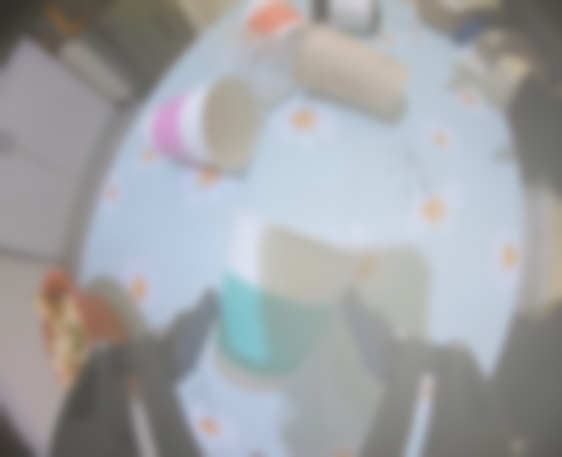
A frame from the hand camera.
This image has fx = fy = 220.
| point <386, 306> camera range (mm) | 137 |
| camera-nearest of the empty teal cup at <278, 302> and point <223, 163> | empty teal cup at <278, 302> |
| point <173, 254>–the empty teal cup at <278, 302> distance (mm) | 133 |
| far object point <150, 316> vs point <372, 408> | point <150, 316> |
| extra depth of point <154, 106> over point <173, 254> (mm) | 51 |
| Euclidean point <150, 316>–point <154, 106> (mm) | 274 |
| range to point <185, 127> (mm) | 123 |
